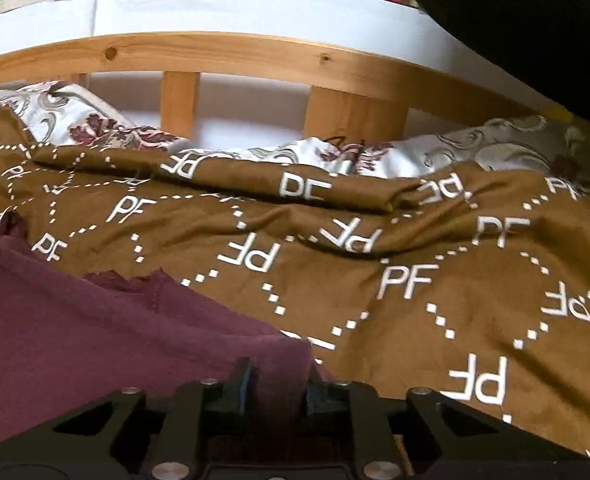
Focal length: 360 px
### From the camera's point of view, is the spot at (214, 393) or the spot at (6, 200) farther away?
The spot at (6, 200).

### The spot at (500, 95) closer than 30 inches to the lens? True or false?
True.

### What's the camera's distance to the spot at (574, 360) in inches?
5.2 inches.

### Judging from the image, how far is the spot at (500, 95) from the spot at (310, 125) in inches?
9.7 inches.

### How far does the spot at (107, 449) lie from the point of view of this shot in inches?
2.0 inches.

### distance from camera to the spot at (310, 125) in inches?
16.8 inches.

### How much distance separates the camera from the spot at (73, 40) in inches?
15.5 inches.

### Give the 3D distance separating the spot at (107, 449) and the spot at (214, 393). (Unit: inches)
1.5 inches.

